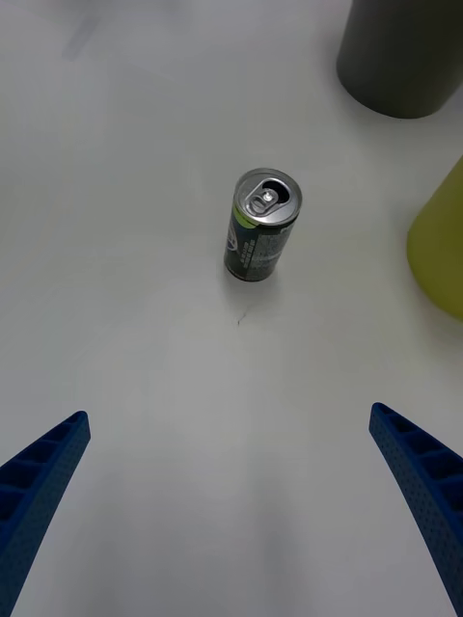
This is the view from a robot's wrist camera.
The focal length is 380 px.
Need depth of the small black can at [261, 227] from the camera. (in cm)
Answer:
roughly 28.2 centimetres
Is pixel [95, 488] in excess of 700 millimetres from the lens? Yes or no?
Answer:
no
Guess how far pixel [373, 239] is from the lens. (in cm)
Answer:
roughly 40.2 centimetres
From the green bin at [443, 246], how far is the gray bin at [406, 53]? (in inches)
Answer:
roughly 8.9 inches
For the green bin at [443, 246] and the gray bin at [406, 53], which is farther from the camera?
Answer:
the gray bin
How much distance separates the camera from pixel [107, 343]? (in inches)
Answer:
roughly 12.9 inches
